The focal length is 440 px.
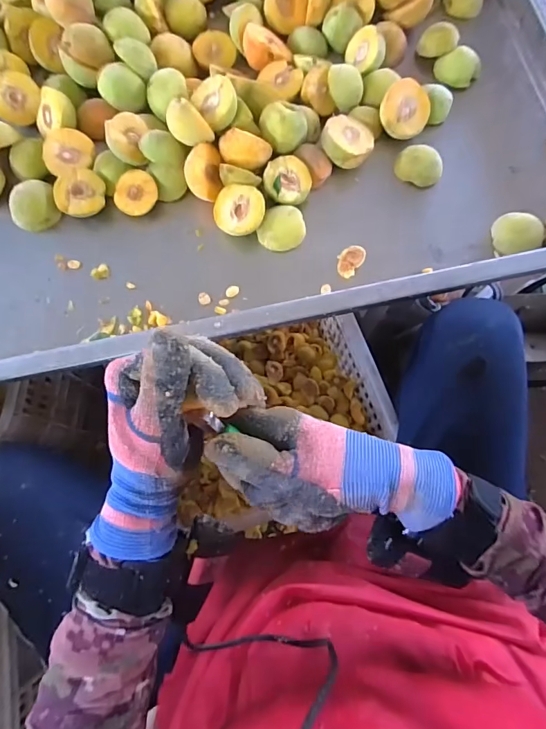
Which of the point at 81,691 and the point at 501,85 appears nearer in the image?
the point at 81,691

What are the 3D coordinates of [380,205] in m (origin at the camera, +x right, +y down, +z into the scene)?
(0.133, -0.196, 0.538)

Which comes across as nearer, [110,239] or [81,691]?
[81,691]

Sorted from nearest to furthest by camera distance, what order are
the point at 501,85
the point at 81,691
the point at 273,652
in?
the point at 81,691 → the point at 273,652 → the point at 501,85

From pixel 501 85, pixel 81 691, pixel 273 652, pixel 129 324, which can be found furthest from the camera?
pixel 501 85

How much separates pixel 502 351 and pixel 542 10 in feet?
1.638

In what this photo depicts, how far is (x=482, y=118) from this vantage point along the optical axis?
22.55 inches

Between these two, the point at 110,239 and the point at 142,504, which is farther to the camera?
the point at 110,239

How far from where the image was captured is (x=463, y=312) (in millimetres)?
415

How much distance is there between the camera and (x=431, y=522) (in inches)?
10.55

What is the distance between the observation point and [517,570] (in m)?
0.264

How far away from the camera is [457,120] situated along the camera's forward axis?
1.879 feet

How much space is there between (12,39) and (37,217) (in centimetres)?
25.7

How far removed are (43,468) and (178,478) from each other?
0.226m

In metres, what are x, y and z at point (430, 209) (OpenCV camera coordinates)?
(0.196, -0.192, 0.542)

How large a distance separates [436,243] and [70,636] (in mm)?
514

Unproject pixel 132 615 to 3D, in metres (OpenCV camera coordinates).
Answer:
(-0.085, 0.151, 0.268)

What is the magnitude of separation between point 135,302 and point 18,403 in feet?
0.794

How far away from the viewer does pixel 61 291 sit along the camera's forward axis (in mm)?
506

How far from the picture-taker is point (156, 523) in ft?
0.913

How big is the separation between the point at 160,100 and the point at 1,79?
199 millimetres

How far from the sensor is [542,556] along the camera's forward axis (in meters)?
0.258

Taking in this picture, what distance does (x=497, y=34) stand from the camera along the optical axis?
0.607 meters
